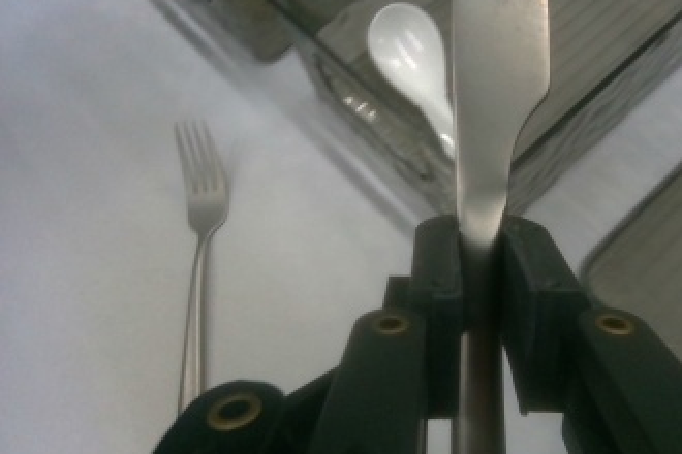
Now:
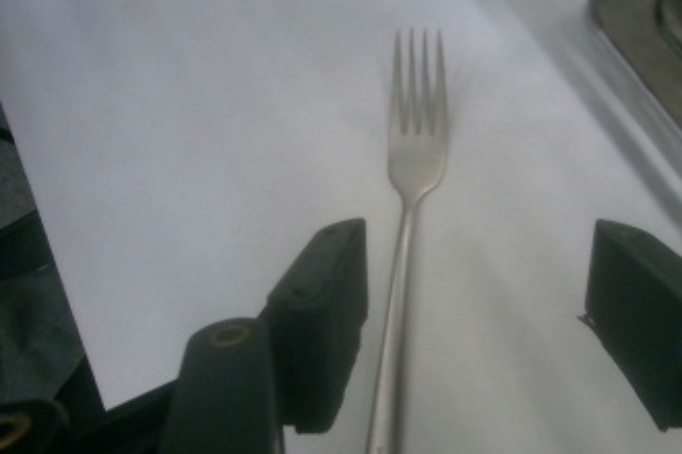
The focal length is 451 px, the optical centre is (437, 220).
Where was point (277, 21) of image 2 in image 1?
[101, 131]
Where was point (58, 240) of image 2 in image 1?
out of view
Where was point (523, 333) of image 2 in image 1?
[288, 309]
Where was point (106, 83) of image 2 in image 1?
out of view
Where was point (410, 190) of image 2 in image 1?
[204, 229]
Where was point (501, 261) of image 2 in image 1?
[269, 263]
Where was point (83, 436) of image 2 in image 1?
on the gripper
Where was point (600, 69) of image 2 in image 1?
[329, 126]
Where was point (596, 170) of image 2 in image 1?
[330, 191]
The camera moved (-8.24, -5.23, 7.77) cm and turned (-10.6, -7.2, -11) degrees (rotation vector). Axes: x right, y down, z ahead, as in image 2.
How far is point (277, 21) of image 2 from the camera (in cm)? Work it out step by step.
Match in image 1: (101, 131)
Lens distortion: small
Without the rotation = (101, 131) rotated by (10.6, 7.2, 11) degrees = (193, -7)
Disparity in x = 193 - 277 = -84 px
Pixels from centre = 193 - 437 = -244 px
Depth = (focal length · move right - pixels from centre · move ahead) / disparity = (451 · (-8.24) - (-244) · 7.77) / (-84) = (-3716.24 - (-1895.88)) / (-84) = -1820.36 / (-84) = 21.7 cm
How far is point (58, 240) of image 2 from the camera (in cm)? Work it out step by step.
Match in image 1: out of view, so can't triangulate
Depth by eye ≈ 19.6 cm
